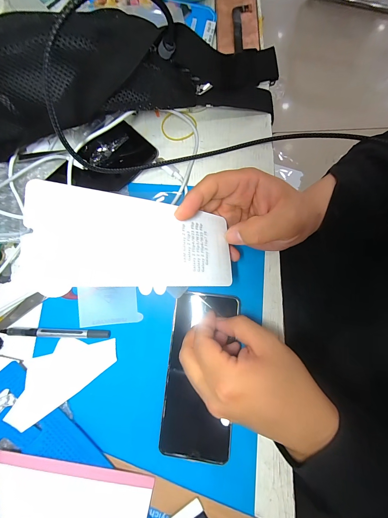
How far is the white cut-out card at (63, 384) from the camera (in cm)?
27.3
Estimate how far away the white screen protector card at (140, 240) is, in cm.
18.5
